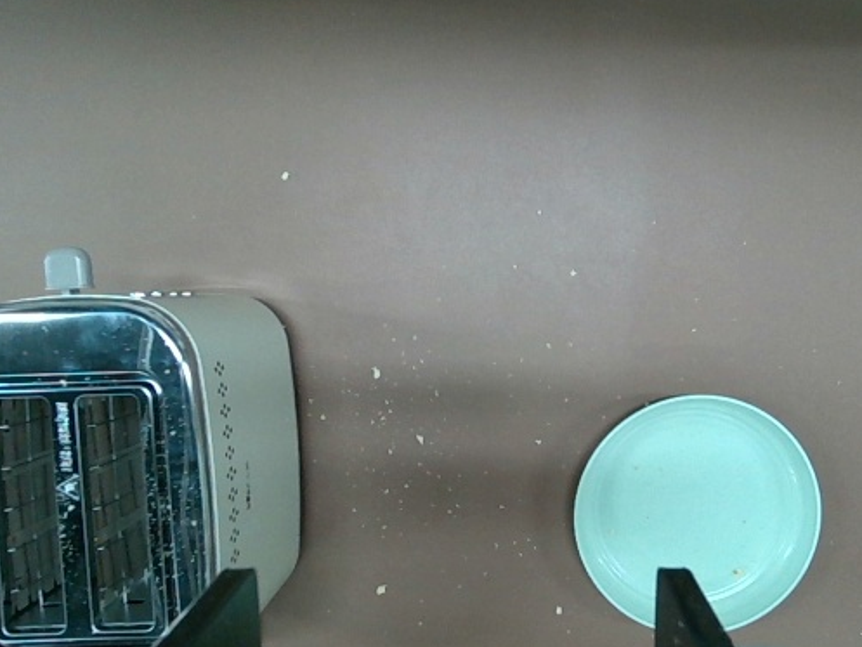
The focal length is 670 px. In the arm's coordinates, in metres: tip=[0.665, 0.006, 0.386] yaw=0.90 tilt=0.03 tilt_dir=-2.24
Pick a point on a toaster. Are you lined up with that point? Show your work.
Toaster: pixel (120, 441)
Spot straight below the gripper: (504, 361)
Error right in the image ≈ -0.230 m
Error up in the image ≈ -0.023 m
Image right, in the arm's axes = (cos(yaw), sin(yaw)) = (cos(0.90), sin(0.90)) = (0.622, 0.783)
Image up, in the arm's axes = (-sin(yaw), cos(yaw)) = (-0.783, 0.622)
Move = error right * image right + error up * image up = -0.230 * (0.622, 0.783) + (-0.023) * (-0.783, 0.622) = (-0.125, -0.194) m
New position = tip + move = (0.665, 0.006) + (-0.125, -0.194) = (0.540, -0.188) m
Length of the move = sqrt((-0.125)^2 + (-0.194)^2) = 0.231 m
Lined up (within 0.02 m)? 0.231 >= 0.02, so no
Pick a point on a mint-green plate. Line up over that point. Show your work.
Mint-green plate: pixel (698, 484)
Spot straight below the gripper: (504, 361)
Error right in the image ≈ 0.158 m
Error up in the image ≈ -0.104 m
Image right, in the arm's axes = (cos(yaw), sin(yaw)) = (cos(0.90), sin(0.90)) = (0.622, 0.783)
Image up, in the arm's axes = (-sin(yaw), cos(yaw)) = (-0.783, 0.622)
Move = error right * image right + error up * image up = 0.158 * (0.622, 0.783) + (-0.104) * (-0.783, 0.622) = (0.180, 0.059) m
New position = tip + move = (0.665, 0.006) + (0.180, 0.059) = (0.845, 0.065) m
Length of the move = sqrt(0.180^2 + 0.059^2) = 0.189 m
Lined up to begin with (within 0.02 m)? 0.189 >= 0.02, so no
